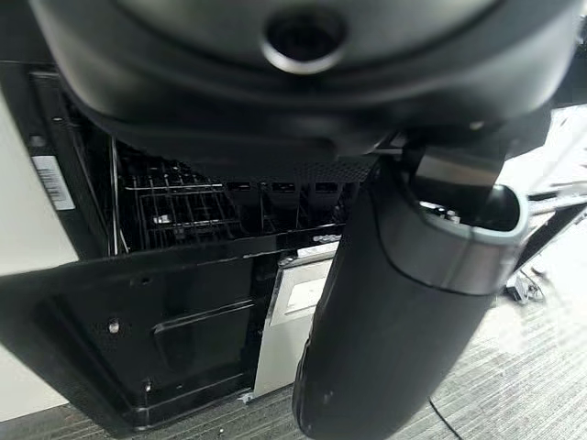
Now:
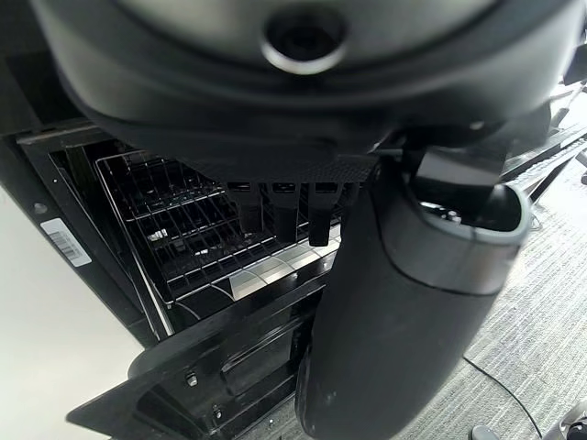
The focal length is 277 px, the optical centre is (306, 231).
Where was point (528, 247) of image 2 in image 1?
[527, 317]
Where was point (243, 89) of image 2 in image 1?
on the gripper
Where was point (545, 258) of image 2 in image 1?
[543, 330]
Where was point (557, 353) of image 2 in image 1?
[537, 431]
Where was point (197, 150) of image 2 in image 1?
on the gripper
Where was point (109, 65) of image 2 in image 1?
on the gripper
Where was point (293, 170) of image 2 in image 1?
on the gripper
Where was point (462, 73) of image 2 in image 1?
on the gripper
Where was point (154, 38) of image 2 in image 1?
on the gripper
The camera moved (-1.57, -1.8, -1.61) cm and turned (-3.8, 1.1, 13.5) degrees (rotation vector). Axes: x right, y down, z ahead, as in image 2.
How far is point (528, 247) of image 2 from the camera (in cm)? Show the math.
Same point in image 1: (527, 317)
Lens distortion: small
With the camera's turn undone = (527, 317) rotated by (3.8, -1.1, -13.5) degrees = (527, 245)
Parallax in y = 245 - 247 = -2 px, too small to triangulate
Estimated depth ≈ 101.7 cm
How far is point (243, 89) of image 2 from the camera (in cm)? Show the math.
Same point in image 1: it moves with the camera, so can't triangulate
Estimated depth ≈ 4.5 cm
